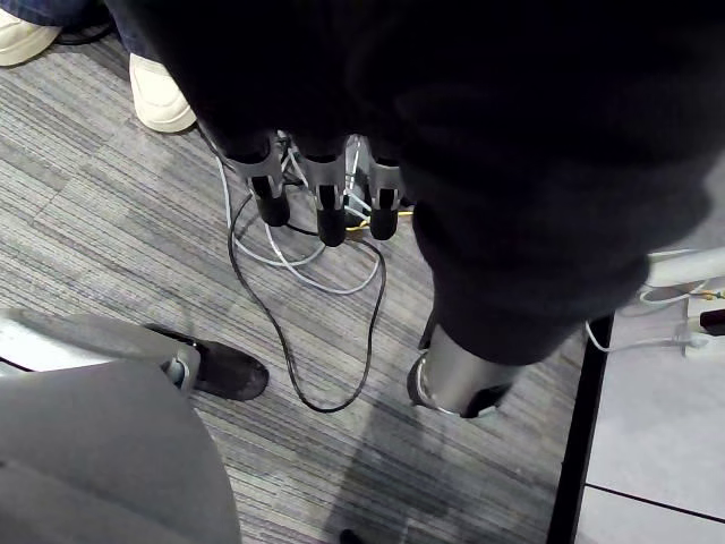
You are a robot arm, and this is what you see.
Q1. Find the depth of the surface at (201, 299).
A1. 52.1cm

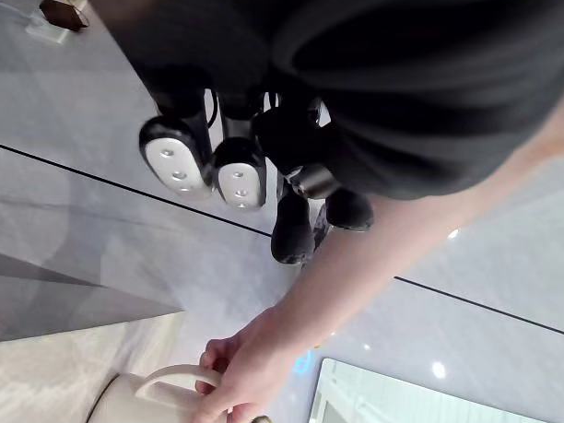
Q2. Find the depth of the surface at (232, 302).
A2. 54.5cm

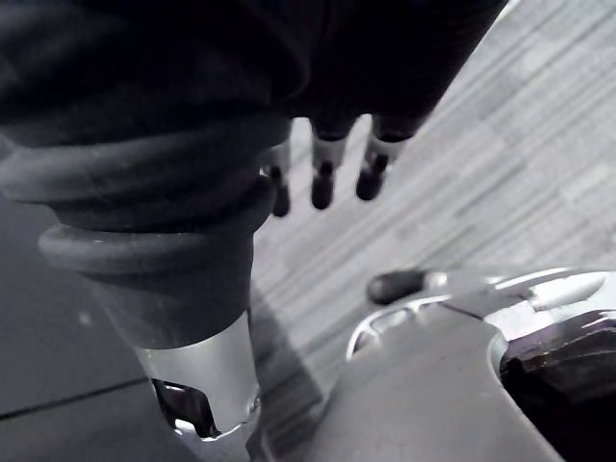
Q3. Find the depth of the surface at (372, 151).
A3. 15.5cm

